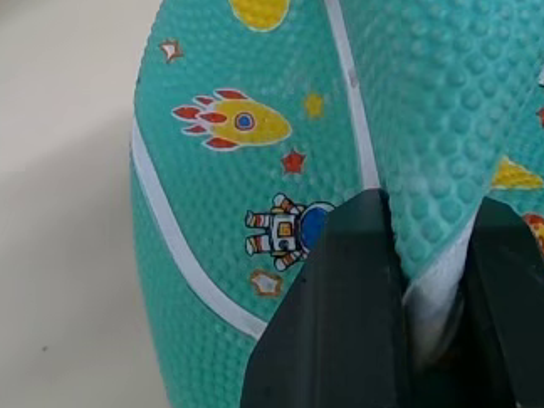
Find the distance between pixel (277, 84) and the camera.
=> 0.120 m
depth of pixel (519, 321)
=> 0.062 m
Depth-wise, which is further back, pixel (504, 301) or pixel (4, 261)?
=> pixel (4, 261)
